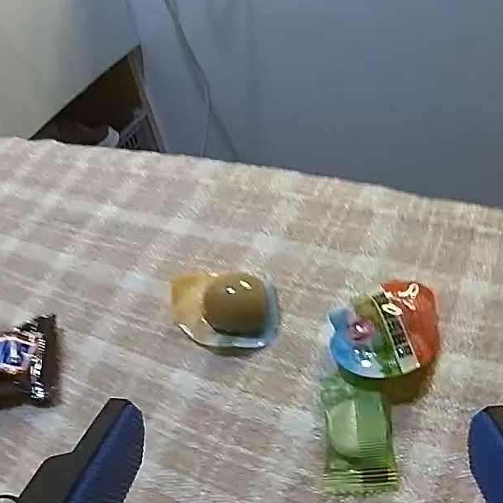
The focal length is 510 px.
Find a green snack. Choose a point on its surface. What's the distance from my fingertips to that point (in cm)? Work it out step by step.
Where the fingertips would meet: pixel (304, 415), depth ≈ 12.9 cm
Green snack: pixel (359, 463), depth ≈ 16.3 cm
Ahead = object depth - fingertip depth = 16.3 - 12.9 = 3.4 cm
Right of the fingertips ≈ 1.9 cm
Down from the fingertips ≈ 2.7 cm
Total distance = √(ahead² + right² + down²) = √(3.4² + 1.9² + 2.7²) = 4.7 cm
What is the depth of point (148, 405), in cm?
18.8
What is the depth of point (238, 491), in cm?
16.3
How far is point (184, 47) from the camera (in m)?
0.712
